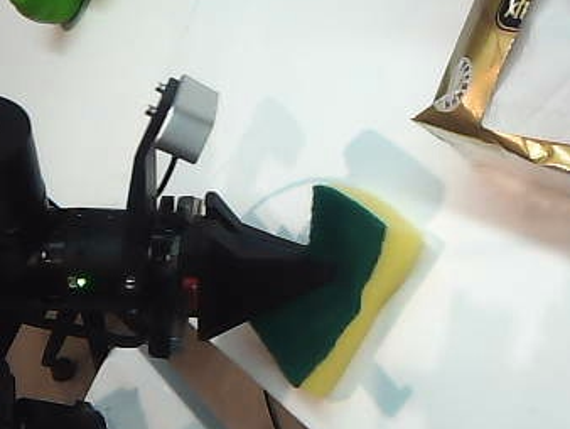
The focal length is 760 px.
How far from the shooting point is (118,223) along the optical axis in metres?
0.397

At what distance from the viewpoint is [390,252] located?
0.401 m

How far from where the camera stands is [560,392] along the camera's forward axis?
319 mm

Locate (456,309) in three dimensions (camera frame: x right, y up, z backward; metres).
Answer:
(0.082, -0.046, -0.369)

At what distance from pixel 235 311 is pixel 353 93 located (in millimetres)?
158

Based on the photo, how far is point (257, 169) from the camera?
525mm

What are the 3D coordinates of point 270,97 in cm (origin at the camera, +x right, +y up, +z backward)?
(-1.0, 8.2, -53.7)

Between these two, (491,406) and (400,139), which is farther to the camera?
(400,139)

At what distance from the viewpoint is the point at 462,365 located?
358mm

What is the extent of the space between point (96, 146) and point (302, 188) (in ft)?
1.040

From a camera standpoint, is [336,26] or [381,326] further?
[336,26]

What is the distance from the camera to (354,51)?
48.2cm

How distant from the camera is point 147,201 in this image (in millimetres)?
387

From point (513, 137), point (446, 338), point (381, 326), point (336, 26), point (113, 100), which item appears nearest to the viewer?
point (513, 137)

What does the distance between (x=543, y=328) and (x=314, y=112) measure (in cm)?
22.0

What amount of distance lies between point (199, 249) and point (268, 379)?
11.0 cm

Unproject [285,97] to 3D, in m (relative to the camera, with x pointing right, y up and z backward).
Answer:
(0.001, 0.080, -0.523)

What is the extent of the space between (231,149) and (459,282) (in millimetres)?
235

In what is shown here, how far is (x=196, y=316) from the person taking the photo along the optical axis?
0.401 m

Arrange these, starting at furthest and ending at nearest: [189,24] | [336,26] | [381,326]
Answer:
[189,24] → [336,26] → [381,326]

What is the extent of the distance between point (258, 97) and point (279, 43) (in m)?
0.041

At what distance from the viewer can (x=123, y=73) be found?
0.731 m

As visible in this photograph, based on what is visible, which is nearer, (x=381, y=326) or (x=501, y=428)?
(x=501, y=428)
